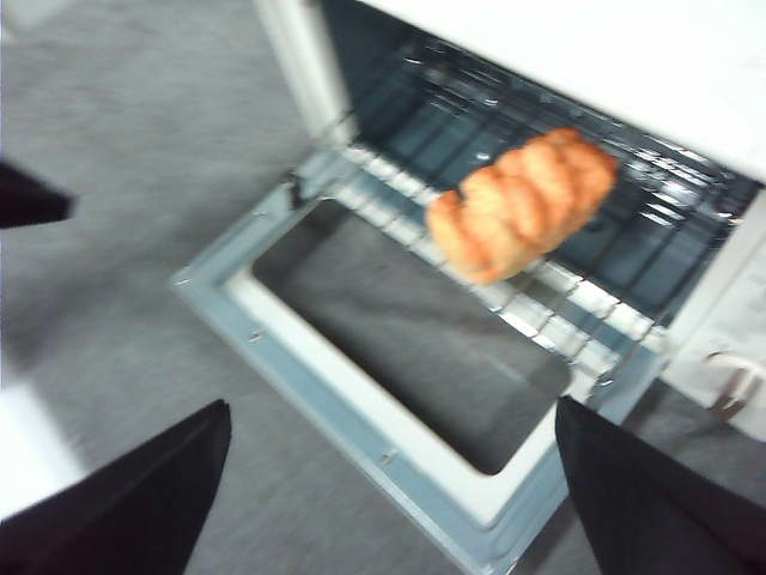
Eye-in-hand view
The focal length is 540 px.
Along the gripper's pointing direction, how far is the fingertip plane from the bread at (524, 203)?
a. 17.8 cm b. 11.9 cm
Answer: a
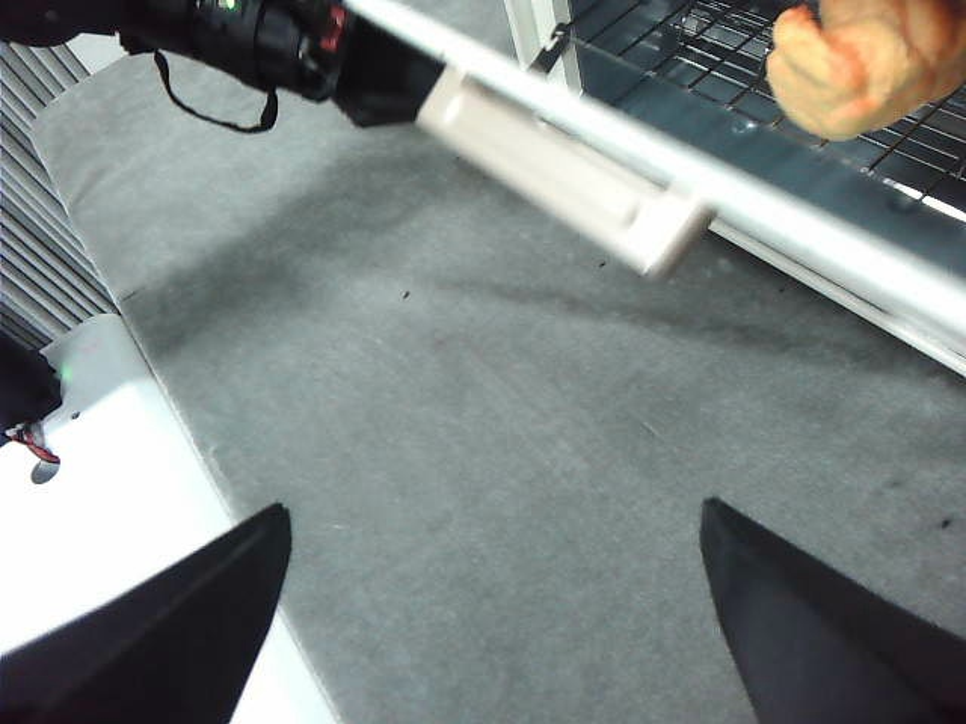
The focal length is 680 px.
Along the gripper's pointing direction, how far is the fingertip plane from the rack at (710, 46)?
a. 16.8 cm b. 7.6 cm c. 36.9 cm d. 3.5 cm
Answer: c
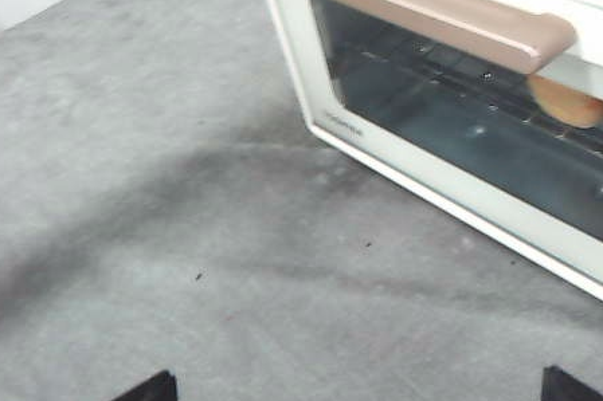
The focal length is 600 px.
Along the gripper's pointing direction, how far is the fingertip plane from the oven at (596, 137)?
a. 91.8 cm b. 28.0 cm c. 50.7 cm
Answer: b
